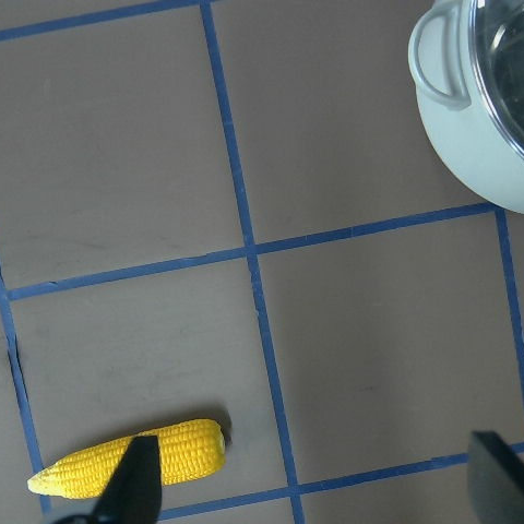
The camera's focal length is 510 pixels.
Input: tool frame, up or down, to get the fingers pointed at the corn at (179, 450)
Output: Down.
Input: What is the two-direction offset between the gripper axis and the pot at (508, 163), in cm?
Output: 16 centimetres to the right; 11 centimetres up.
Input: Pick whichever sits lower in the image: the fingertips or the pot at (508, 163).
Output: The fingertips.
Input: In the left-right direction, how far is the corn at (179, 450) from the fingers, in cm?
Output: 9 centimetres to the left.
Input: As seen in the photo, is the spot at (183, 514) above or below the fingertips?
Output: Below.
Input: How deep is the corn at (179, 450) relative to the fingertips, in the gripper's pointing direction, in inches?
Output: 11 inches.
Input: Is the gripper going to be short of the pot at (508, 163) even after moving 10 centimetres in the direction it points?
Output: Yes.
